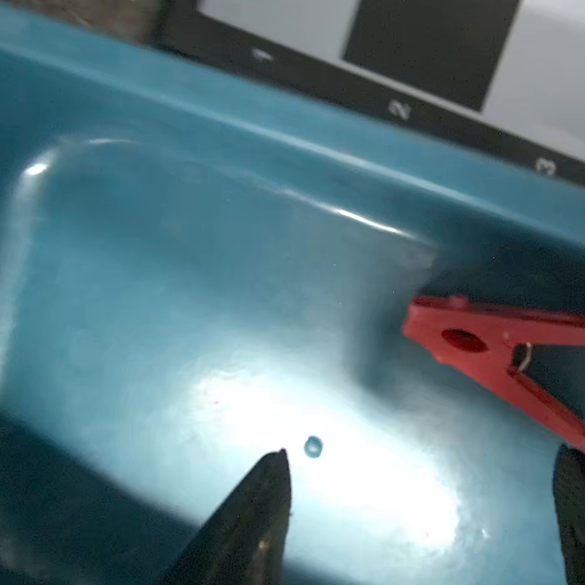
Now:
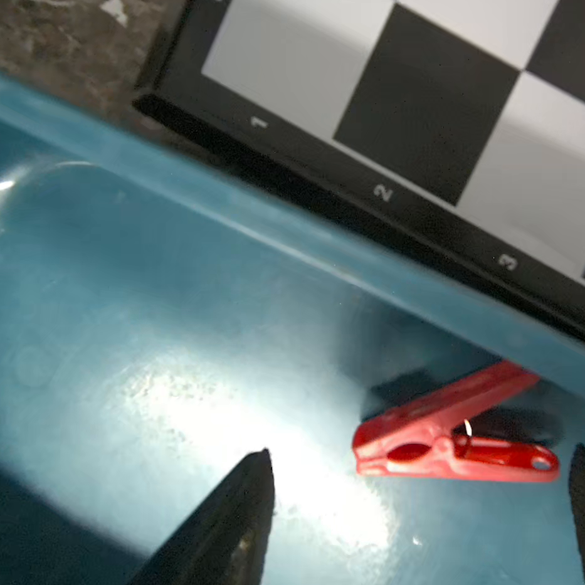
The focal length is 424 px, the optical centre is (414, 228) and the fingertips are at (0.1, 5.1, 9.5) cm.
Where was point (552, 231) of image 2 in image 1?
out of view
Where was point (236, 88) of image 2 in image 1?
[235, 22]
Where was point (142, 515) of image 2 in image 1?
[198, 486]
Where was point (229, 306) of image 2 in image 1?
[262, 270]
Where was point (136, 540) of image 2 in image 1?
[194, 512]
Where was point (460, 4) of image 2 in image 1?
out of view
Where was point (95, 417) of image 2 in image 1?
[145, 395]
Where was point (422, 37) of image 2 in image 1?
out of view
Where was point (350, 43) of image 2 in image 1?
out of view
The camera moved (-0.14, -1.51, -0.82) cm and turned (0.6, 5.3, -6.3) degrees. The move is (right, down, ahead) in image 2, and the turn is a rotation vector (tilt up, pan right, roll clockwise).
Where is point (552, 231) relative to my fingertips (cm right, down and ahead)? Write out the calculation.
In image 1: out of view, so can't triangulate
Estimated depth ~ 9.5 cm
Right of the camera = (x - centre x) * depth / focal length = (552 - 414) * 9.5 / 424 = 3.1 cm
Down from the camera = (y - centre y) * depth / focal length = (231 - 228) * 9.5 / 424 = 0.1 cm
Offset = (right, down, depth) - fingertips = (3.1, 0.1, 9.5) - (0.1, 5.1, 9.5) = (3.0, -5.0, 0.0) cm
Between the fingers? no
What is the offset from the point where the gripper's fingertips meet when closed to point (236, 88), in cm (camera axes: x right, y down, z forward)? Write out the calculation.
In image 1: (235, 22)
Lens distortion: small
Corrected for the turn = (235, 22) rotated by (-0.6, -5.3, 6.3) degrees = (213, -2)
Disparity in y = -2 - 88 = -90 px
Pixels from centre = -2 - 228 = -230 px
Depth = (focal length * move down - pixels from centre * move ahead) / disparity = (424 * (-1.51) - (-230) * (-0.82)) / (-90) = (-640.24 - 188.6) / (-90) = -828.84 / (-90) = 9.2 cm
Right of the camera = (x - centre x) * depth / focal length = (236 - 414) * 9.2 / 424 = -3.9 cm
Down from the camera = (y - centre y) * depth / focal length = (88 - 228) * 9.2 / 424 = -3.0 cm
Offset = (right, down, depth) - fingertips = (-3.9, -3.0, 9.2) - (0.1, 5.1, 9.5) = (-4.0, -8.1, -0.3) cm
Between the fingers? no
